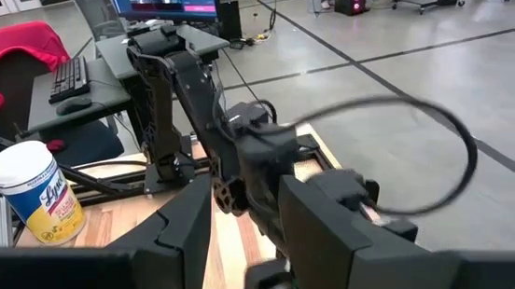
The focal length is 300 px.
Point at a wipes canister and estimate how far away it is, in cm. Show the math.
Location: (34, 195)
Endpoints: (8, 148), (69, 239)
Apparent size = √((69 − 8)² + (239 − 148)²) = 110 px
True size ≈ 22.6 cm
Depth = focal length × true size / apparent size = 300 × 22.6 / 110 = 61.6 cm
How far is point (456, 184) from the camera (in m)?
1.708
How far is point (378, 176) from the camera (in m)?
1.837
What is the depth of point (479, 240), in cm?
142.2
